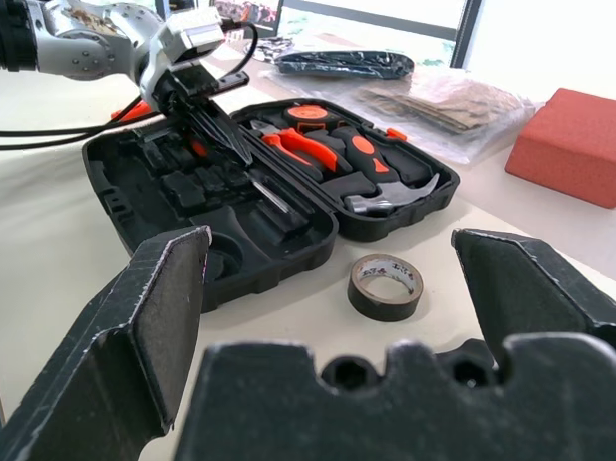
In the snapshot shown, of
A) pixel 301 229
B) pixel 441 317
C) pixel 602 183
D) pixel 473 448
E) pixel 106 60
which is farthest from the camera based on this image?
pixel 602 183

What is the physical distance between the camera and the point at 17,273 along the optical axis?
27.5cm

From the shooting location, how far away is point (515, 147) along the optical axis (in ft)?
1.48

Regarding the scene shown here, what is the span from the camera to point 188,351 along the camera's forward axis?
0.08 m

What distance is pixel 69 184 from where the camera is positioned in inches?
14.46

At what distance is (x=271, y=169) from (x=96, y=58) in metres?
0.18

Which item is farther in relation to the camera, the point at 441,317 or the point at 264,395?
the point at 441,317

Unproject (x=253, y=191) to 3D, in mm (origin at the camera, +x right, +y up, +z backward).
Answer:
(-46, 34, -345)

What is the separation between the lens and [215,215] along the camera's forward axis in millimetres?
302

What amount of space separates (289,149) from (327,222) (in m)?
0.14

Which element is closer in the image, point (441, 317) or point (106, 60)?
point (441, 317)

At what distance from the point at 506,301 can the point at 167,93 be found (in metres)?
0.35

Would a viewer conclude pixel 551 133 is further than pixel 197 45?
Yes

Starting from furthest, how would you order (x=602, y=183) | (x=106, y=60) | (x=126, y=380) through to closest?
(x=602, y=183)
(x=106, y=60)
(x=126, y=380)

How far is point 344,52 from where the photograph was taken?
2.156ft

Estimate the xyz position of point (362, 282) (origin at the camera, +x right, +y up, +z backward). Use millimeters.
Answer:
(39, -37, -288)

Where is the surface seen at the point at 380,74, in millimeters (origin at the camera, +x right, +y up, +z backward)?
(118, 255, -648)

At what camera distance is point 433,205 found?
346 millimetres

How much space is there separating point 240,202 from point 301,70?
0.41 m

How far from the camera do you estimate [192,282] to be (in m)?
0.09

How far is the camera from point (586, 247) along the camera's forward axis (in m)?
0.35

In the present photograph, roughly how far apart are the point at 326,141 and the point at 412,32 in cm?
80.5

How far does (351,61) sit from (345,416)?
685 mm
